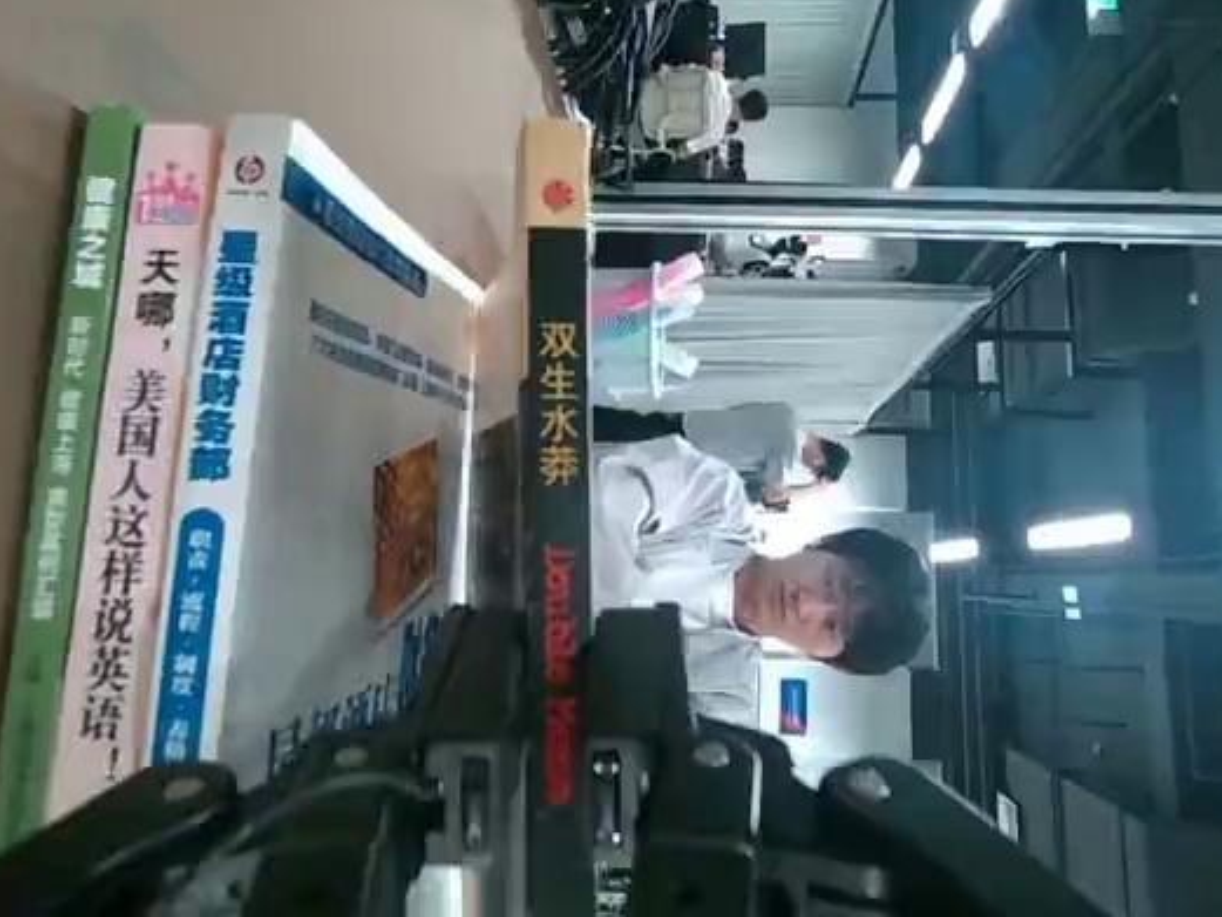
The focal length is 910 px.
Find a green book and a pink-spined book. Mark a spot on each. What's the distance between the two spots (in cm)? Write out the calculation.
Green book: at (92, 249), depth ≈ 17.9 cm
Pink-spined book: at (113, 636), depth ≈ 16.7 cm
Gap in the image plane ≈ 7.4 cm
Depth gap = 17.9 - 16.7 = 1.2 cm
Straight-line distance = √(gap in the image plane² + depth gap²) = √(7.4² + 1.2²) = 7.5 cm
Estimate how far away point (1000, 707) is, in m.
6.477
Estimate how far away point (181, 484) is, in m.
0.170
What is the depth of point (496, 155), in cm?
54.1
